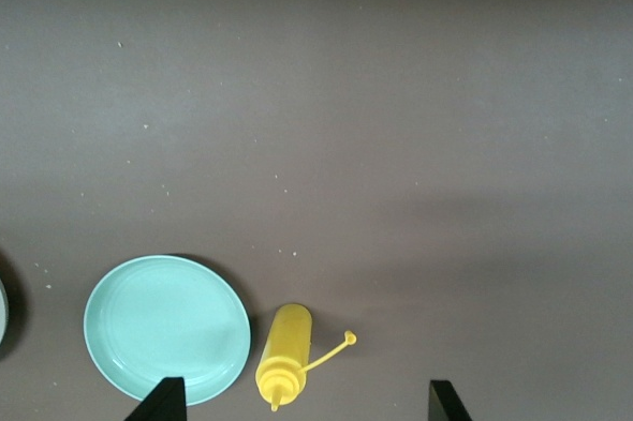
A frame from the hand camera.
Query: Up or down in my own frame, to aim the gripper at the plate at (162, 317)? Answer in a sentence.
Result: For pointing at the plate at (162, 317), the required vertical shift in the gripper frame is down.
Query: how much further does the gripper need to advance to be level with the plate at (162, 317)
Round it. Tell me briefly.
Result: 35 centimeters along the approach axis.
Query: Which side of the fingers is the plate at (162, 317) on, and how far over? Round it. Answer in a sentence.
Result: My estimate is 21 centimeters to the left.
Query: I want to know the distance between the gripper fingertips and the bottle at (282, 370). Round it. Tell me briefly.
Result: Close to 23 centimeters.
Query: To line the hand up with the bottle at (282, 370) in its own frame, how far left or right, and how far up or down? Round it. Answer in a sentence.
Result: Shift 4 centimeters to the left and 9 centimeters down.
